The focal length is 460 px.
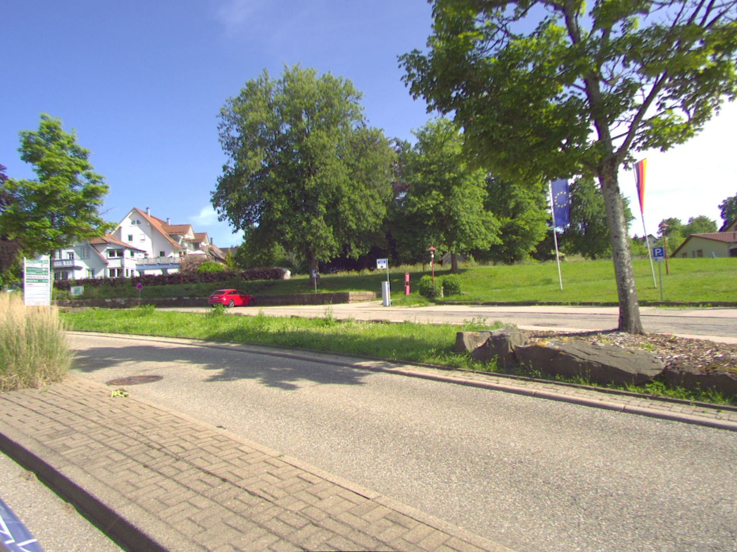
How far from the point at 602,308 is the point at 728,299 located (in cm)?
538

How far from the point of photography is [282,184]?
123ft

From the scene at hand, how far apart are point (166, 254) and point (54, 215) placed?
58125 millimetres

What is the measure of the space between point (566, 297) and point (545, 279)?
11.9m

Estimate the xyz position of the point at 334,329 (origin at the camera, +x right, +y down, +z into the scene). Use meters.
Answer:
(-0.89, 1.34, 11.77)

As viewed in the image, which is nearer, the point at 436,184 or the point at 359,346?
the point at 359,346

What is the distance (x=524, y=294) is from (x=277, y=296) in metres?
20.6

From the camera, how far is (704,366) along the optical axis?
5.47m

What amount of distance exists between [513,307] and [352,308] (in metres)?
10.4

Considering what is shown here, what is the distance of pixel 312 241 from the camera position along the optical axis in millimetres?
35269

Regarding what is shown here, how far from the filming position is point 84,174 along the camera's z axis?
23.5 meters

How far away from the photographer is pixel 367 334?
35.4 ft

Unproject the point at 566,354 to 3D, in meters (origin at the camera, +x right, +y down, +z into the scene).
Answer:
(2.64, 1.02, 6.22)

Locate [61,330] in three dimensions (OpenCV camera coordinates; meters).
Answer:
(-4.34, 0.74, 6.35)

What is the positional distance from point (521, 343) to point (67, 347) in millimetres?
6657

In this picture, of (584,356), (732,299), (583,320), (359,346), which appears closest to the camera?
(584,356)

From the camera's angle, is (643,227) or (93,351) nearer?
(93,351)

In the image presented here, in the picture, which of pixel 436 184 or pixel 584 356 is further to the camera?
pixel 436 184

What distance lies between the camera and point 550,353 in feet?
20.9

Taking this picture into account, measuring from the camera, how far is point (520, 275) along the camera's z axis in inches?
1620

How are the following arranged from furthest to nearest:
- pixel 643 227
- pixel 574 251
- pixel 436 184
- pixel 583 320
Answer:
pixel 574 251
pixel 436 184
pixel 643 227
pixel 583 320

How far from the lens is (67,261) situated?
200 feet

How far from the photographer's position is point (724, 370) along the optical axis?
5.18m
